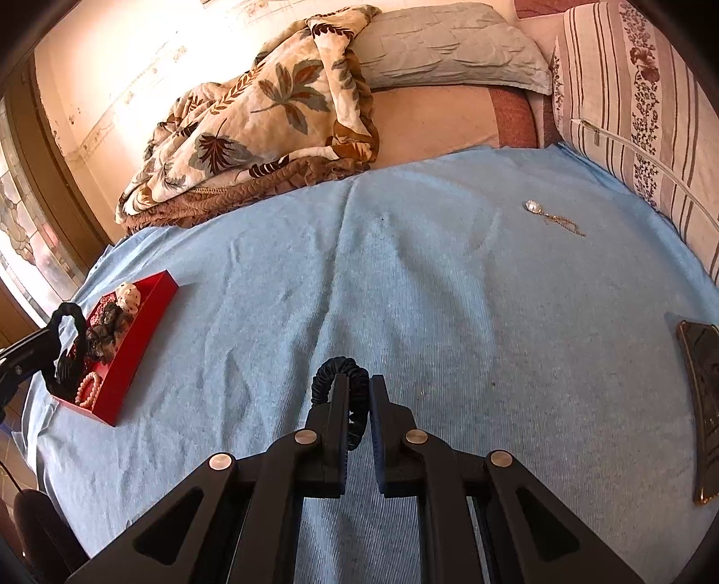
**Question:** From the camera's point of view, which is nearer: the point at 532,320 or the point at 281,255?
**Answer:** the point at 532,320

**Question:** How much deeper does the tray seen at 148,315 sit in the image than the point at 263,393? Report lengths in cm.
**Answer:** 9.6 centimeters

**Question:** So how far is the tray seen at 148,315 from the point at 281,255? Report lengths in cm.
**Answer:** 20.2 centimeters

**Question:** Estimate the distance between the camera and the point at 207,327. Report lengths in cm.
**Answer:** 27.6 centimeters

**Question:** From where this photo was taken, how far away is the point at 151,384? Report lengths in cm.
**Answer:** 23.7 centimeters

